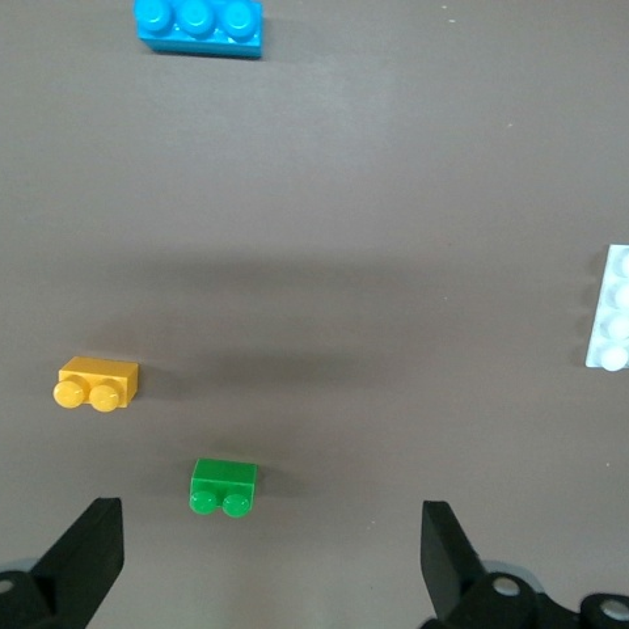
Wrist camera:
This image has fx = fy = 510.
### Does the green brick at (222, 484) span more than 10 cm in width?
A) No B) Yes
A)

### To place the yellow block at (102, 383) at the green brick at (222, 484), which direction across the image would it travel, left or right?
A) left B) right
B)

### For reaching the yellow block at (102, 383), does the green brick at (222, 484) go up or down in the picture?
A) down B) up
B)

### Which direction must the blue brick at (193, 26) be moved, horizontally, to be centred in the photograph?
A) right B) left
A)

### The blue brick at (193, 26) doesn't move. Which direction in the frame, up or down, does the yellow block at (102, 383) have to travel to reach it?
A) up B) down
A)

